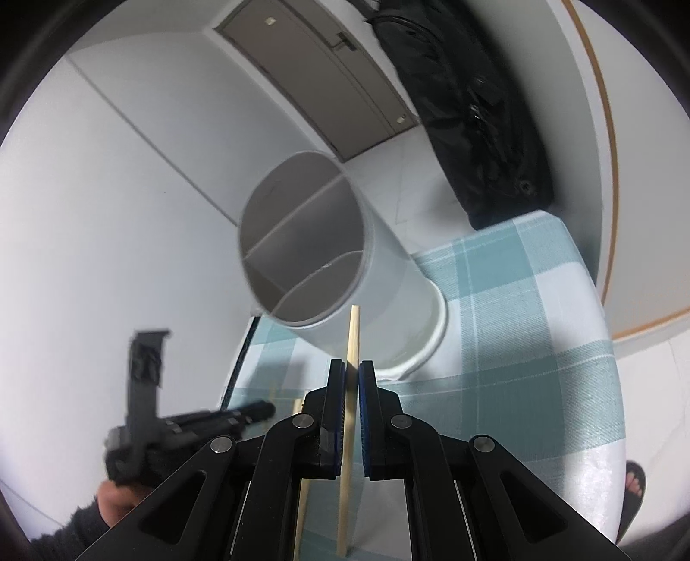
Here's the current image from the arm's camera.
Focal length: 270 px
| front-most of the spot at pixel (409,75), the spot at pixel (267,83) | spot at pixel (409,75) |
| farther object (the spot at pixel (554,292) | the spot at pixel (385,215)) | spot at pixel (385,215) |
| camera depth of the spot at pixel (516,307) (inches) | 7.4 |
